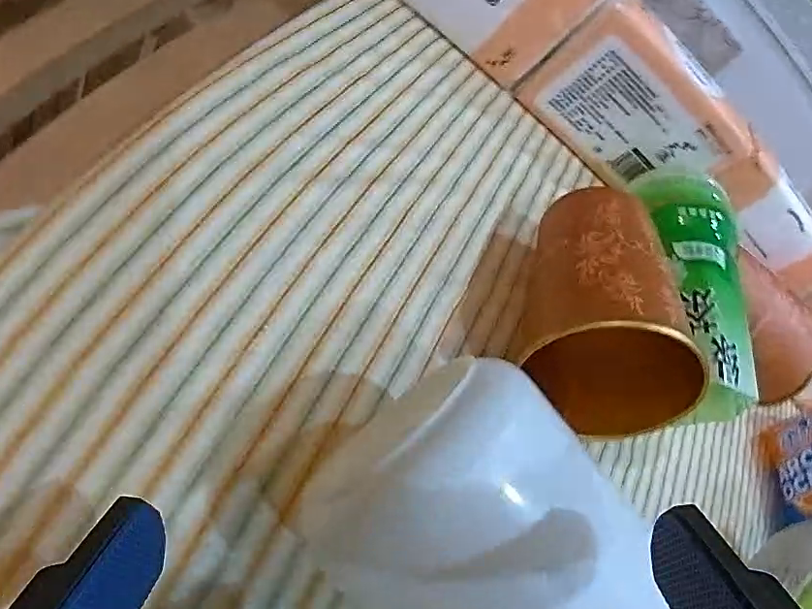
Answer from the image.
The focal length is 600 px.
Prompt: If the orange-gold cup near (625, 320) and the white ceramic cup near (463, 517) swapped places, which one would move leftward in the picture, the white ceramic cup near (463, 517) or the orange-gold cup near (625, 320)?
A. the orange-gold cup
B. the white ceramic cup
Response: A

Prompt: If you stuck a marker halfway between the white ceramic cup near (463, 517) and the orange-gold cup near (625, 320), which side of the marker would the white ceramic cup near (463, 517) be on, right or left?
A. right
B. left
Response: B

